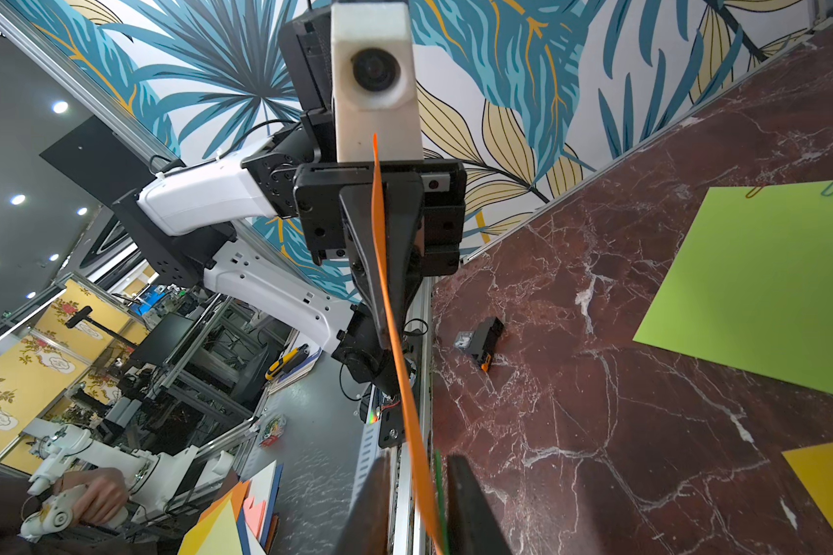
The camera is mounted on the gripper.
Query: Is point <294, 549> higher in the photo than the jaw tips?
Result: no
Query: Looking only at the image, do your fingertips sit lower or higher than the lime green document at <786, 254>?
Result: lower
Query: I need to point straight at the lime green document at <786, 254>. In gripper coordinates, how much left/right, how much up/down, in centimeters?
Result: 34.3cm right, 2.7cm down
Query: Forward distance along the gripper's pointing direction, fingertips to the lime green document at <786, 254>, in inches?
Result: 9.0in
